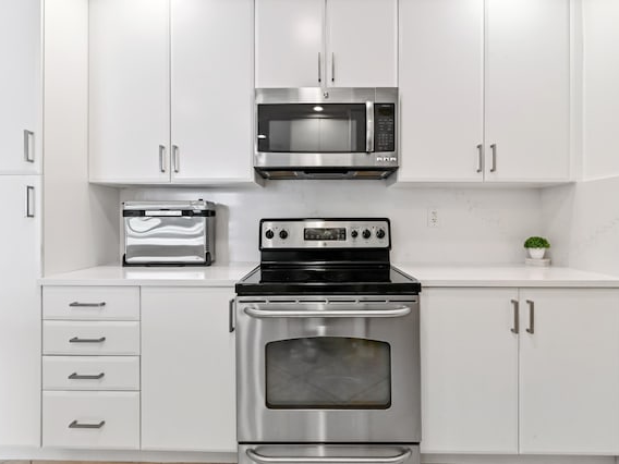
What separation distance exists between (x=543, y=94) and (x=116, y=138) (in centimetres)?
207

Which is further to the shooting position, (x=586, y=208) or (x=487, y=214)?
(x=487, y=214)

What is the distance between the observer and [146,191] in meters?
2.40

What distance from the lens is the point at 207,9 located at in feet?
6.63

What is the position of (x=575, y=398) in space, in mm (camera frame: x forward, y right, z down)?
(1670, 1072, 668)

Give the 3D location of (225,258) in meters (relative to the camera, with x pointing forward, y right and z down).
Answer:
(2.38, -0.48, 0.15)

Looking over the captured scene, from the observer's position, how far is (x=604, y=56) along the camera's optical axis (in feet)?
5.97

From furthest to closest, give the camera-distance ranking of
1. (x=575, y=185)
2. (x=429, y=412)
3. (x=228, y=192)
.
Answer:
(x=228, y=192) > (x=575, y=185) > (x=429, y=412)

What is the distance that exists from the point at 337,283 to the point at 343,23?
1.24 m

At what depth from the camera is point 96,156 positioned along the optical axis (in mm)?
2083

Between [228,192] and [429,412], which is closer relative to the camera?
[429,412]

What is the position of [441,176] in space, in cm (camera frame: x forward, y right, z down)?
(201, 64, -27)

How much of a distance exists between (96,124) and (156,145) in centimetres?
32

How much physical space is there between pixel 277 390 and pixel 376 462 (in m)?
0.48

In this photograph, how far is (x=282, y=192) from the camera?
7.78 feet

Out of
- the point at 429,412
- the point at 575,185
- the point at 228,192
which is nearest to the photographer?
the point at 429,412

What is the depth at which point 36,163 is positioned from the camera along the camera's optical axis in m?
1.79

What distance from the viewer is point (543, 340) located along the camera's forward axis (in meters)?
1.68

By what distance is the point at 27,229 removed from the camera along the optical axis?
5.91 feet

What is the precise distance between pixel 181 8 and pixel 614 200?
2.14 meters

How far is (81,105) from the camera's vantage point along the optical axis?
2027 mm

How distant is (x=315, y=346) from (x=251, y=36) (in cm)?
147
